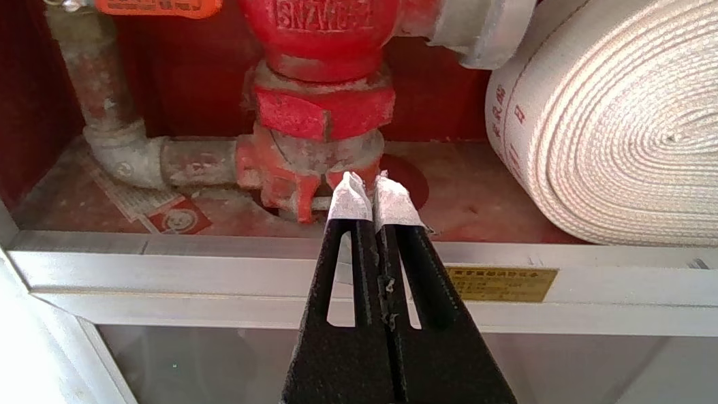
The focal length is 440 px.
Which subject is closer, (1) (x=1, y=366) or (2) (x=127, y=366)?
(2) (x=127, y=366)

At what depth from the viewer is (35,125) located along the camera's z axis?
332 millimetres

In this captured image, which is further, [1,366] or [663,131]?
[1,366]

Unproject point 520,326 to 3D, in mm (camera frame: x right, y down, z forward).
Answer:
(115, 89, 321)

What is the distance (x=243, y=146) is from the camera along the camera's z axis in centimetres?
31.3

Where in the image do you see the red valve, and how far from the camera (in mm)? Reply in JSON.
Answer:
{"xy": [321, 9], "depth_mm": 214}

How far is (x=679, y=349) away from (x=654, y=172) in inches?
6.22

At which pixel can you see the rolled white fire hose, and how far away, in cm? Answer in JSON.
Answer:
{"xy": [637, 111], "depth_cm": 26.2}

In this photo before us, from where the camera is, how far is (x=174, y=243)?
0.280 m

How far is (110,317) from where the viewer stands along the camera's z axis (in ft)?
1.011

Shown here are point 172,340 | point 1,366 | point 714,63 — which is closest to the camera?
point 714,63

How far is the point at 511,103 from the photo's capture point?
0.294m

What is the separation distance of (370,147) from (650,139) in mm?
169

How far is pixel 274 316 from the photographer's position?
308 mm

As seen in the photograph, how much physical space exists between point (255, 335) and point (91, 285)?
4.72 inches

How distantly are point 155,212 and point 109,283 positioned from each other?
61 millimetres

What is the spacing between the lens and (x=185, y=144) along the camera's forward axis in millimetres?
318

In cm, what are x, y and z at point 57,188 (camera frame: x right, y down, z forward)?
(-24.0, -1.1, 33.7)

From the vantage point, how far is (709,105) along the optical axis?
0.261 metres
